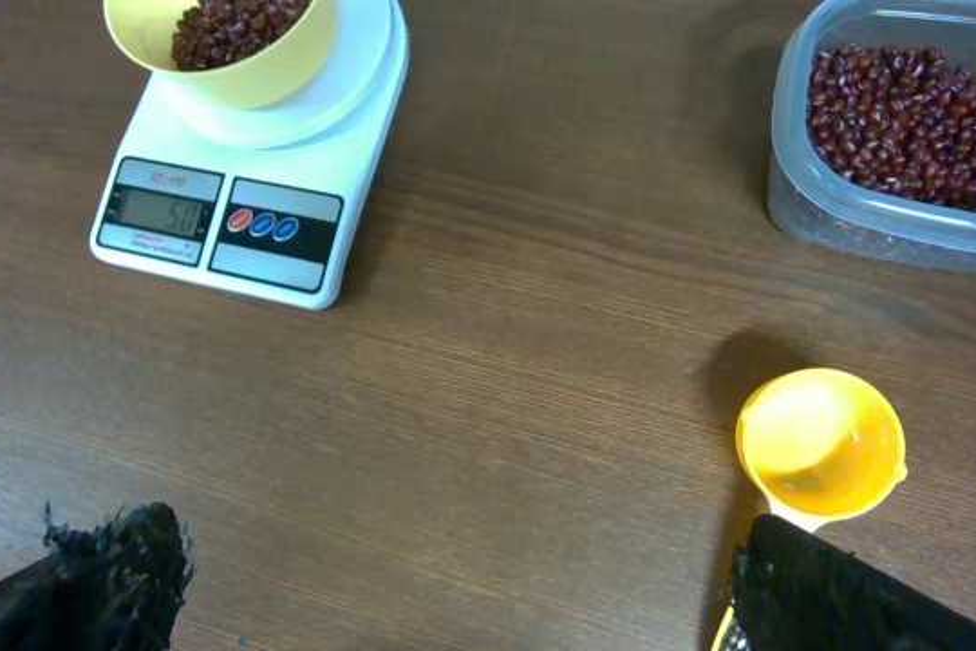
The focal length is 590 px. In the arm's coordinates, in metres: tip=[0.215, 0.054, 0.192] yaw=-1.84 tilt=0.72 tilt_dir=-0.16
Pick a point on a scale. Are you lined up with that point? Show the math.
Scale: pixel (237, 183)
Going straight down, the gripper lands at: (507, 513)
Offset right in the picture ≈ -0.148 m
Offset up in the picture ≈ 0.176 m
Picture right, in the arm's axes = (cos(yaw), sin(yaw)) = (cos(-1.84), sin(-1.84)) = (-0.266, -0.964)
Picture up, in the arm's axes = (-sin(yaw), cos(yaw)) = (0.964, -0.266)
Move = offset right × picture right + offset up × picture up = -0.148 × (-0.266, -0.964) + 0.176 × (0.964, -0.266) = (0.209, 0.096) m
New position = tip + move = (0.215, 0.054) + (0.209, 0.096) = (0.424, 0.150) m
Length of the move = √(0.209² + 0.096²) = 0.230 m
Lined up (within 0.02 m)? 0.230 ≥ 0.02, so no
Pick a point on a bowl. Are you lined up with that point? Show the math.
Bowl: pixel (261, 80)
Going straight down, the gripper lands at: (507, 513)
Offset right in the picture ≈ -0.117 m
Offset up in the picture ≈ 0.205 m
Picture right, in the arm's axes = (cos(yaw), sin(yaw)) = (cos(-1.84), sin(-1.84)) = (-0.266, -0.964)
Picture up, in the arm's axes = (-sin(yaw), cos(yaw)) = (0.964, -0.266)
Move = offset right × picture right + offset up × picture up = -0.117 × (-0.266, -0.964) + 0.205 × (0.964, -0.266) = (0.229, 0.058) m
New position = tip + move = (0.215, 0.054) + (0.229, 0.058) = (0.444, 0.112) m
Length of the move = √(0.229² + 0.058²) = 0.236 m
Lined up (within 0.02 m)? 0.236 ≥ 0.02, so no
